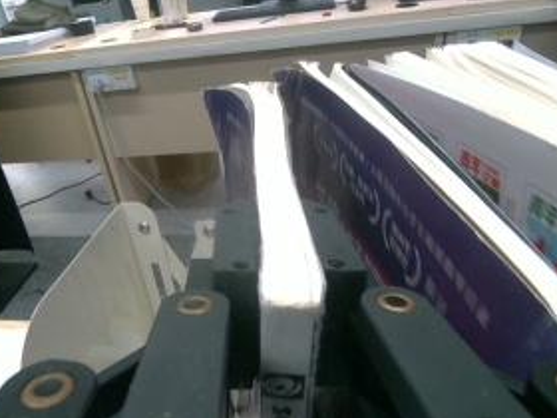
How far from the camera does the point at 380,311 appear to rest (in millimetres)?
70

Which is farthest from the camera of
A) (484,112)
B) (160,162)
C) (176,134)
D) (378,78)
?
(160,162)

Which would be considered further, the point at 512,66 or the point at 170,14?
the point at 170,14

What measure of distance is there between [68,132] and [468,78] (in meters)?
1.651

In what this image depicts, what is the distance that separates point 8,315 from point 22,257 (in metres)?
0.306

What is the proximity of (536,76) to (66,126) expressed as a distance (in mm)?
1658

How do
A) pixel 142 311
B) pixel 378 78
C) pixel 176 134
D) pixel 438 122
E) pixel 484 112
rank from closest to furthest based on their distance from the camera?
pixel 484 112, pixel 438 122, pixel 378 78, pixel 142 311, pixel 176 134

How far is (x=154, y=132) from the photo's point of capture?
1.546 meters

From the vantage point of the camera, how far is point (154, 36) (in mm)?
1422

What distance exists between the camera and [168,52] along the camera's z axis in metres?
1.368

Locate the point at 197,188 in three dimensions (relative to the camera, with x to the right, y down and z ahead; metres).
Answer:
(-0.383, -0.098, 2.009)

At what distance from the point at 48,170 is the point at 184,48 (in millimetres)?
1421

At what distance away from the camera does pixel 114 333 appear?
0.933ft

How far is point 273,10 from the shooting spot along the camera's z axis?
5.078ft

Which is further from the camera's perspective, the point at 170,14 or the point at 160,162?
the point at 160,162

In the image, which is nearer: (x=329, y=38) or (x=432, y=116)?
(x=432, y=116)

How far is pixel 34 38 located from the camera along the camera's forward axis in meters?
1.463

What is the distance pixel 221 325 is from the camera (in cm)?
6.4

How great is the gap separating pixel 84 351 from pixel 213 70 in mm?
1282

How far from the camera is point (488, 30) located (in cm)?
131.3

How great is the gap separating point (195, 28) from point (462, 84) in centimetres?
141.1

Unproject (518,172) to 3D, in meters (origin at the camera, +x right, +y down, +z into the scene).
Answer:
(0.069, -0.011, 0.133)

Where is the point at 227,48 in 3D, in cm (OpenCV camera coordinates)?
(-16.3, -50.8, 135.5)
